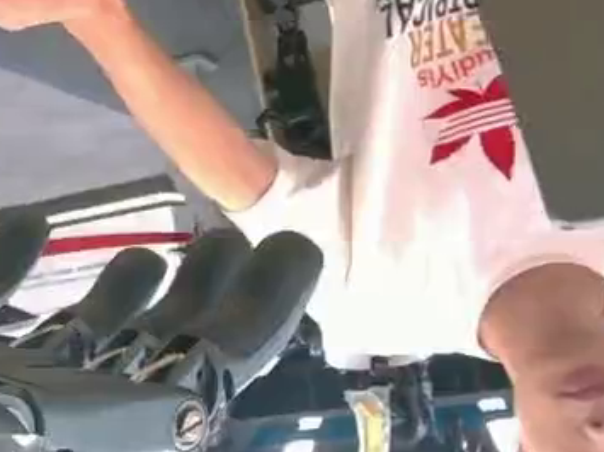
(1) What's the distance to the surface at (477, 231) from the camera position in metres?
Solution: 0.729
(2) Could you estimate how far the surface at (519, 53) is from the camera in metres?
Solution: 0.262
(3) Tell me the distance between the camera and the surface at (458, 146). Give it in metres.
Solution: 0.734
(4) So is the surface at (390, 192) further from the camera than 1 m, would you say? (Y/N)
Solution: N.
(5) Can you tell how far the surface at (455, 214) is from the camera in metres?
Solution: 0.733
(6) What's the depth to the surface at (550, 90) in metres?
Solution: 0.256
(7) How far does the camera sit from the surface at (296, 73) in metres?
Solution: 2.084
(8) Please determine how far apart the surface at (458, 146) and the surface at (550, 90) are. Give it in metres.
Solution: 0.483
